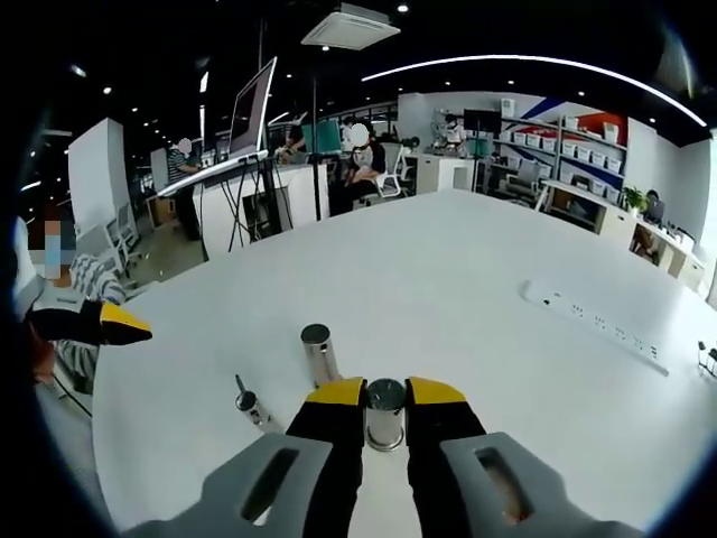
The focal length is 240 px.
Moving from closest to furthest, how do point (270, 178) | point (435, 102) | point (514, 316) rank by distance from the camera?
1. point (514, 316)
2. point (270, 178)
3. point (435, 102)

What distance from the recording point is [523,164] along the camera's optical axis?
3.67m

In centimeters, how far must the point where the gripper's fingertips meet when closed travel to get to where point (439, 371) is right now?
8.7

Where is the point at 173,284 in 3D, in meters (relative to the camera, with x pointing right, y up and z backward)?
(-0.356, -0.018, -0.311)

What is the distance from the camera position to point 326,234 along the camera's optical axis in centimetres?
46.0

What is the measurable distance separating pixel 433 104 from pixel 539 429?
6560 millimetres

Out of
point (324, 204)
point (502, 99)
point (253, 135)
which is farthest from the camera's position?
point (502, 99)

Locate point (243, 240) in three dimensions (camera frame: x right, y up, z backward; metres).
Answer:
(-1.046, 0.272, -1.704)

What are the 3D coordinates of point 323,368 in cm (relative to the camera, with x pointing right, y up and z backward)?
(-3.5, -6.6, -15.4)

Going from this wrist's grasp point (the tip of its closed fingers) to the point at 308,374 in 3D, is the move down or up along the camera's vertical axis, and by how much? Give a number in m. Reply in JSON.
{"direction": "down", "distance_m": 0.026}

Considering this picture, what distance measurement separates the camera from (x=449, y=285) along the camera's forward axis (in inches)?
11.99

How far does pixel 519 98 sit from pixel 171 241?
7140mm

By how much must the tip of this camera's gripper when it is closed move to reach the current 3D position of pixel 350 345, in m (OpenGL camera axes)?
(-0.026, -0.007, -0.094)

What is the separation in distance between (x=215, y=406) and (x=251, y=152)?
503 millimetres

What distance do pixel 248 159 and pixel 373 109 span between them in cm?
577.6

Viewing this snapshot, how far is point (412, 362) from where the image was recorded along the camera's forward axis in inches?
7.88

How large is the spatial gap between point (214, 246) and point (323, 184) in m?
1.08

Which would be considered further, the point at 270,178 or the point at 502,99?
the point at 502,99

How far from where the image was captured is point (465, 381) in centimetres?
17.8

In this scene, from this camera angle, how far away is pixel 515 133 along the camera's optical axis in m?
3.65

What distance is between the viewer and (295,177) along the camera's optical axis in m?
1.73

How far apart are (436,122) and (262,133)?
5.66m

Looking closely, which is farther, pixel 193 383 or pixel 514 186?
pixel 514 186

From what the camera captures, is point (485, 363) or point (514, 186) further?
point (514, 186)

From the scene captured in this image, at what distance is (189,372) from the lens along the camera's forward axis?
0.17 meters

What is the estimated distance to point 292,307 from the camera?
0.883 feet

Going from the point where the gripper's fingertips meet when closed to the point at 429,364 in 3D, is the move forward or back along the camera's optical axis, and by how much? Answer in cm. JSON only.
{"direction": "forward", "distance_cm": 7.2}
